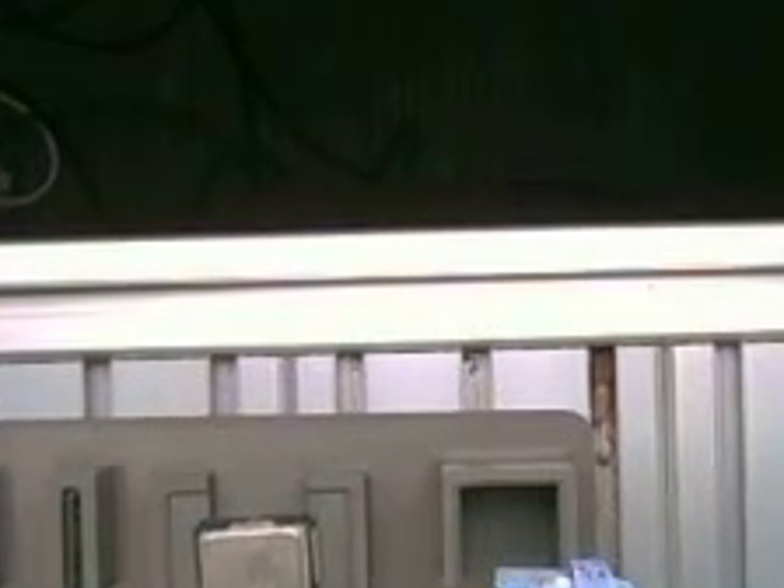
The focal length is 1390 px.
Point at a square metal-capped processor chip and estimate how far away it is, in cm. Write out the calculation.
Position in the image: (253, 561)
Opposite edges: (201, 580), (317, 575)
Apparent size = sqrt((317 - 201)^2 + (580 - 575)^2) = 116 px
True size: about 3.5 cm
Distance from the camera = focal length * true size / apparent size = 1390 * 3.5 / 116 = 41.9 cm
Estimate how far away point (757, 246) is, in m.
0.439
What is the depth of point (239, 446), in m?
0.426
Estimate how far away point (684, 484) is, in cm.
44.1
